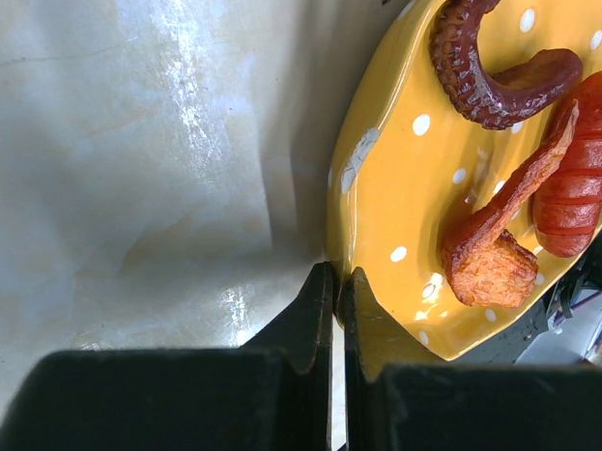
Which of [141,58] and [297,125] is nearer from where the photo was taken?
[141,58]

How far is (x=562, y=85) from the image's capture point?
14.5 centimetres

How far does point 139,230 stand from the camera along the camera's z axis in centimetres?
10.5

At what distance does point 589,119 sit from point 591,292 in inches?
18.55

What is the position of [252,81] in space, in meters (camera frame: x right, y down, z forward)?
(-0.012, -0.036, 0.106)

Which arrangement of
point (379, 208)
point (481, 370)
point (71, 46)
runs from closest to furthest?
1. point (481, 370)
2. point (71, 46)
3. point (379, 208)

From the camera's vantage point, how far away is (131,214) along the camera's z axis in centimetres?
10.2

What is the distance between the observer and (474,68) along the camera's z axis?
12.2 centimetres

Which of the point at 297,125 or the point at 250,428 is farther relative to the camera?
the point at 297,125

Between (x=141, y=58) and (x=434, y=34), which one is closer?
(x=141, y=58)

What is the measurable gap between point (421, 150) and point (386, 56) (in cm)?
4.8

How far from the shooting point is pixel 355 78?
12.6 cm

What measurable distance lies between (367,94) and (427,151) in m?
0.048

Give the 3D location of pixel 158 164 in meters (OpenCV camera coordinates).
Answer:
(-0.033, -0.014, 0.101)

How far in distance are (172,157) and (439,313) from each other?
0.160 m

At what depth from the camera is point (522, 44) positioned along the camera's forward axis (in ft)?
0.510

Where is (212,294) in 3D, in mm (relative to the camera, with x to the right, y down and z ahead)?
(-26, 21, 128)

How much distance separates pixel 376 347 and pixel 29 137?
0.251 feet

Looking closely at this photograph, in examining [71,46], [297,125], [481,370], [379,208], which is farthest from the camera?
[379,208]

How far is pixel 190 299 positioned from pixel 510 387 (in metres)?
0.106

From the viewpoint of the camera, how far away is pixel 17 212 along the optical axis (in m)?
0.087

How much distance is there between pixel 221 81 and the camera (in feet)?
0.331

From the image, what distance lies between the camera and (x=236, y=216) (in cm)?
12.1
